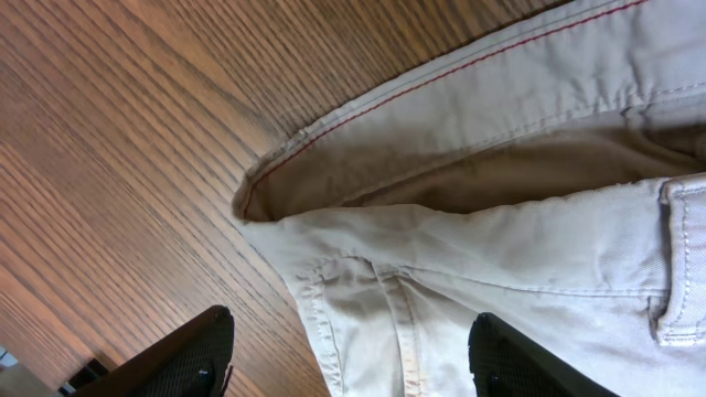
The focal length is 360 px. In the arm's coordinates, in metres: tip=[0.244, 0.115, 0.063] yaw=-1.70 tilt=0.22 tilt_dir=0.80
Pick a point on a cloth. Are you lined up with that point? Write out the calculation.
Cloth: at (491, 191)
Going straight down, the gripper lands at: (379, 229)
Gap right in the picture ≈ 0.046 m
Gap up in the picture ≈ 0.019 m
Picture right, in the arm's axes = (cos(yaw), sin(yaw)) = (cos(-1.70), sin(-1.70)) = (-0.129, -0.992)
Picture up, in the arm's axes = (-sin(yaw), cos(yaw)) = (0.992, -0.129)
Move = gap right × picture right + gap up × picture up = 0.046 × (-0.129, -0.992) + 0.019 × (0.992, -0.129) = (0.013, -0.048) m
Target = tip + move = (0.244, 0.115) + (0.013, -0.048) = (0.257, 0.067) m
Length of the move = √(0.013² + (-0.048)²) = 0.050 m
Lined up (within 0.02 m)? 0.050 ≥ 0.02, so no
